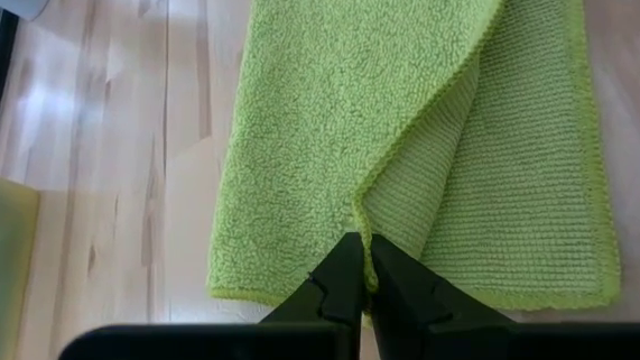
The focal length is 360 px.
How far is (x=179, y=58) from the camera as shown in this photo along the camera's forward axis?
0.880 ft

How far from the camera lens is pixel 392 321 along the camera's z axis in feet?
0.246

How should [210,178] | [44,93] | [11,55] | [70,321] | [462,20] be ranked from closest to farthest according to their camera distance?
[462,20]
[210,178]
[70,321]
[44,93]
[11,55]

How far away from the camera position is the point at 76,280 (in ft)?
0.904

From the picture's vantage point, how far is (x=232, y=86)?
22.5 centimetres

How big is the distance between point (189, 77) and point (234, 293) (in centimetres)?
17.0

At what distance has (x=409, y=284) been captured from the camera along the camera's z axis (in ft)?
0.234

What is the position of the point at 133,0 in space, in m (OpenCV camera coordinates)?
(-0.171, -0.165, 0.338)

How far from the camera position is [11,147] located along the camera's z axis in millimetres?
434

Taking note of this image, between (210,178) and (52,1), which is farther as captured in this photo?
(52,1)

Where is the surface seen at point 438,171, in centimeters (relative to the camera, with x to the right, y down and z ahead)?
(4.1, -0.3, 12.3)

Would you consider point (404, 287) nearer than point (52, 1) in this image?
Yes

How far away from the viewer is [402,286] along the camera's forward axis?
71mm

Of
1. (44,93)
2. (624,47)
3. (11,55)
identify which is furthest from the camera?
(11,55)

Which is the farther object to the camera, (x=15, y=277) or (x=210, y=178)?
(x=15, y=277)

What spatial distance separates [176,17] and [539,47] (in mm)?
260

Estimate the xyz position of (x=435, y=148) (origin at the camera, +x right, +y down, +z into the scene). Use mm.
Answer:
(40, -11, 125)

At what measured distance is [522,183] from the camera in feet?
0.380

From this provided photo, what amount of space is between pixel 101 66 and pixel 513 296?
38.1cm

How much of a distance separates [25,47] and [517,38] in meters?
0.606

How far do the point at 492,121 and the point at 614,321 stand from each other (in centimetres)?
7.0

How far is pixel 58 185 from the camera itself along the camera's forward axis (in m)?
0.336

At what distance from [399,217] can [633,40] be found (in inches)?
3.70
